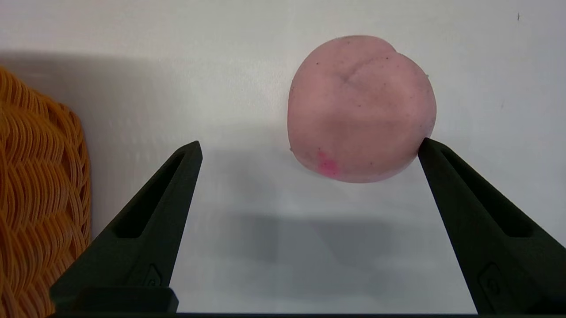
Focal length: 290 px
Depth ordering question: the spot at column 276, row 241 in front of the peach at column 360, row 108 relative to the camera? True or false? false
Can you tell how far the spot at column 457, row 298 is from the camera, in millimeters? The depth is 182 millimeters.
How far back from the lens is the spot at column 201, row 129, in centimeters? 18.1 centimeters, roughly.
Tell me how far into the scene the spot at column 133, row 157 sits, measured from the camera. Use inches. It's roughly 7.2 inches from the lens.
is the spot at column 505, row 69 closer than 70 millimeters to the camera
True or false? false
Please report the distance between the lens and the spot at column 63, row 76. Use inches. Looks like 7.2 inches.
